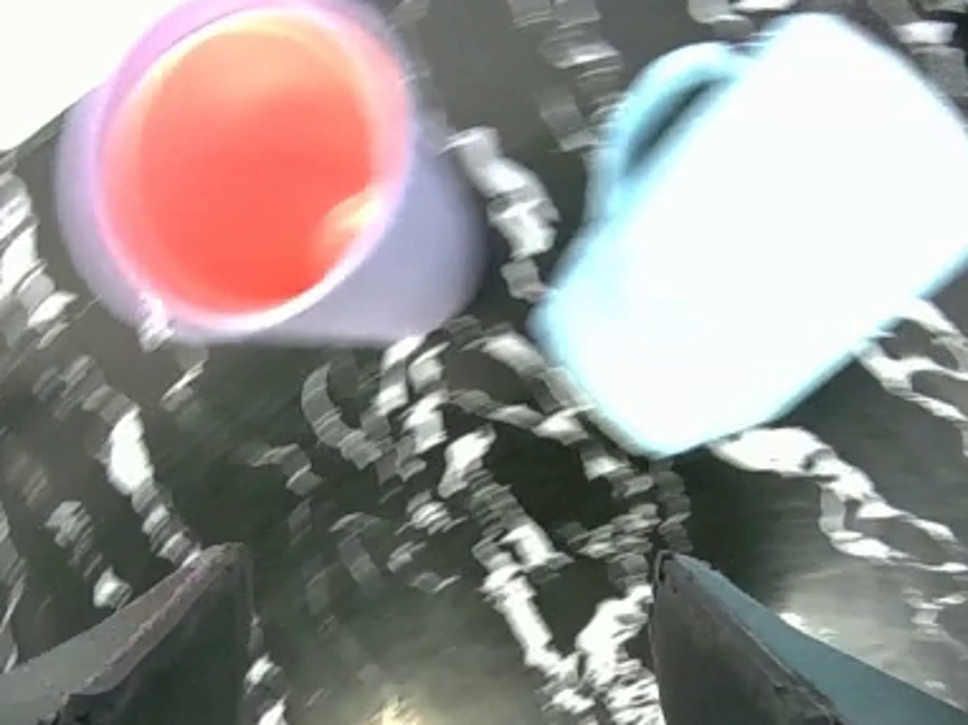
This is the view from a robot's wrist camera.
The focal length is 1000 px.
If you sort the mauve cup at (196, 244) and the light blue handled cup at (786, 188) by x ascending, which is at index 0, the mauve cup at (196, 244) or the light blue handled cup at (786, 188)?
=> The mauve cup.
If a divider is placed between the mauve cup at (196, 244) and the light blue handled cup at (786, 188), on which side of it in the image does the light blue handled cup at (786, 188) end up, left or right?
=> Right.
